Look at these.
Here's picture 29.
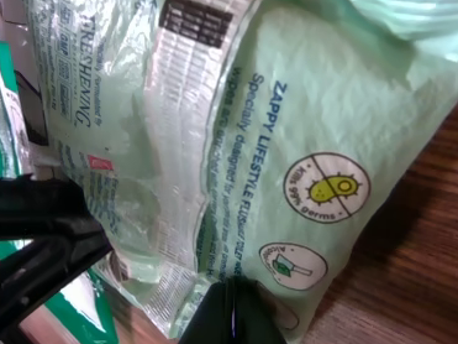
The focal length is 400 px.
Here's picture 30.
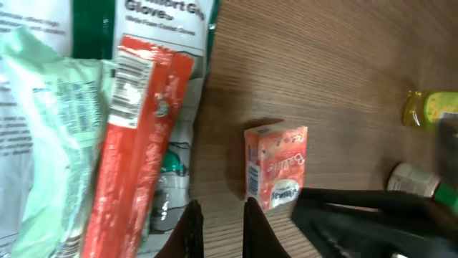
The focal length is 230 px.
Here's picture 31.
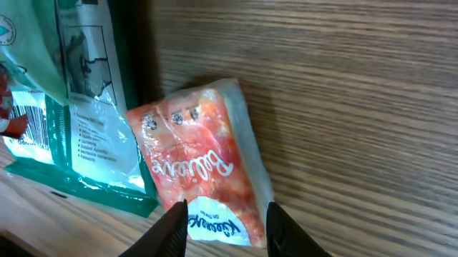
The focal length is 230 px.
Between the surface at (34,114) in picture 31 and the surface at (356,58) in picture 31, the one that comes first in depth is the surface at (356,58) in picture 31.
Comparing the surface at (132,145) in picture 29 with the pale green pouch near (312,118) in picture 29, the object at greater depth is the surface at (132,145) in picture 29.
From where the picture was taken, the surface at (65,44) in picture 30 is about 115 mm away.
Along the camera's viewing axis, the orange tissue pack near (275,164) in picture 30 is 195 mm out.
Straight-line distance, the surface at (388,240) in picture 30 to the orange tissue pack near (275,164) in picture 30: 89 mm.
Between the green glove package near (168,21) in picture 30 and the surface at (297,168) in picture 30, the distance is 157 mm.
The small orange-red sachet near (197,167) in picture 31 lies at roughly 100 mm from the camera.
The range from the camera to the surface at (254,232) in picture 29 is 79 mm.
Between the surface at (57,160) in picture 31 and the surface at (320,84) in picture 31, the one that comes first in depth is the surface at (320,84) in picture 31.
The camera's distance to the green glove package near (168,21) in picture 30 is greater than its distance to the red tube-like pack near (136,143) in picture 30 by 30 mm.
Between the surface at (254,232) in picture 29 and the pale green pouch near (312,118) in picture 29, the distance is 28 mm.
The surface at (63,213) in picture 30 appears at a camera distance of 107 mm.
